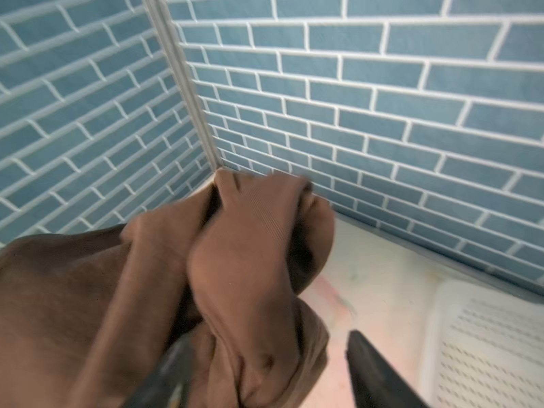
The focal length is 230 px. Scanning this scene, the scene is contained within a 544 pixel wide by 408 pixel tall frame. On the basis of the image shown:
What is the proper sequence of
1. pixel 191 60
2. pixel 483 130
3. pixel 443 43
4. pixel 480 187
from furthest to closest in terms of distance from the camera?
pixel 191 60
pixel 480 187
pixel 483 130
pixel 443 43

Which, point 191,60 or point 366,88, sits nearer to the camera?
point 366,88

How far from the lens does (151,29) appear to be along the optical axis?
525mm

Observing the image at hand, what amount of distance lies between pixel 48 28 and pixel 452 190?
0.763 metres

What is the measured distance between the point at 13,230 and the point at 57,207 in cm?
8.0

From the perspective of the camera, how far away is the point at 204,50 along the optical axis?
0.551 meters

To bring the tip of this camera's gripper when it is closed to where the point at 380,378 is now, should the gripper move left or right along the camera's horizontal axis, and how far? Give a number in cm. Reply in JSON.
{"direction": "right", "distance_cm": 3.6}

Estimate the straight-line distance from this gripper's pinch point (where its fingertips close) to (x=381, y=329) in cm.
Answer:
42.2

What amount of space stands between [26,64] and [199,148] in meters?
0.408

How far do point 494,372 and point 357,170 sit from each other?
1.268 feet

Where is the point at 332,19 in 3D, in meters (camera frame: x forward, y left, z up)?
(0.357, -0.090, 0.261)

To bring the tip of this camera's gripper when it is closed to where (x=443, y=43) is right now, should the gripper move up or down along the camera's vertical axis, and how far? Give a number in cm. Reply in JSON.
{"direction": "up", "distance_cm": 24.4}

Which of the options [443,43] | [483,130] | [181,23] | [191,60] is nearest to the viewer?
[443,43]

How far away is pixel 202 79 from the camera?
0.621 meters

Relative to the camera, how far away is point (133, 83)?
0.534 m

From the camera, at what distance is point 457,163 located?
38.1 centimetres

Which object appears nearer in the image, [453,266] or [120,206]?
[453,266]

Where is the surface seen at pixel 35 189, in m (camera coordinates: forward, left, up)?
(0.458, 0.492, 0.029)

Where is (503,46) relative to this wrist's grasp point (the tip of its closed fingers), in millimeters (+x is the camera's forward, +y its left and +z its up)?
(181, -267, 222)

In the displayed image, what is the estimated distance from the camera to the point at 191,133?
2.301 ft

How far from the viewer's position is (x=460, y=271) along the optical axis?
18.80 inches

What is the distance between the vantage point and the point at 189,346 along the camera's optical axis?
0.087 meters

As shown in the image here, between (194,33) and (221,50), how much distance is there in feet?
0.270

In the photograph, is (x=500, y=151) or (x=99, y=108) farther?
(x=99, y=108)

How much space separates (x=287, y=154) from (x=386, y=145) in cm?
25.0

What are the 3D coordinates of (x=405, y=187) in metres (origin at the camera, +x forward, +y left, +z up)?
(0.469, -0.265, 0.030)

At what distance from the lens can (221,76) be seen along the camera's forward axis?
57.3cm
